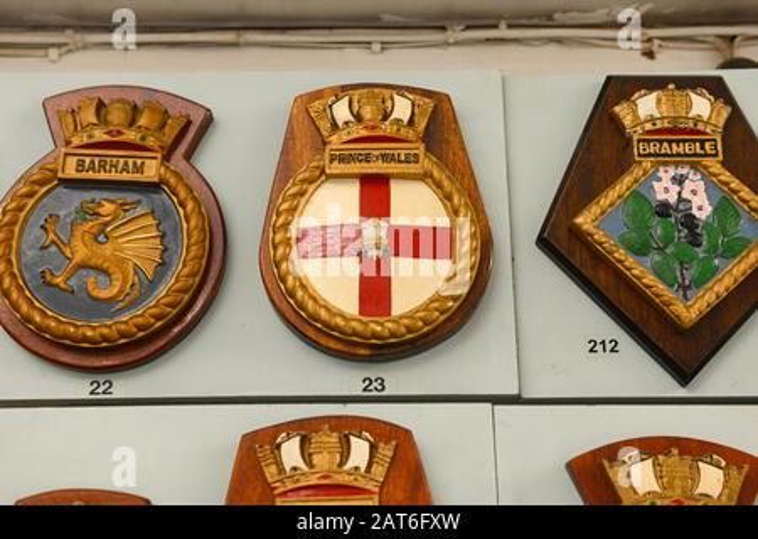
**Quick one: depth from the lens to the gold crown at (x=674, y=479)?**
41.3 inches

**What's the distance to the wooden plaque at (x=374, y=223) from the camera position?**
44.1 inches

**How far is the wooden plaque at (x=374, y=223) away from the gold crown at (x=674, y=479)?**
10.5 inches

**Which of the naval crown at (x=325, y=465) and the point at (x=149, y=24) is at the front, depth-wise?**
The naval crown at (x=325, y=465)

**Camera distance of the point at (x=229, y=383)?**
43.1 inches

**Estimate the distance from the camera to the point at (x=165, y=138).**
45.0 inches

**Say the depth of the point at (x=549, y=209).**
45.0 inches

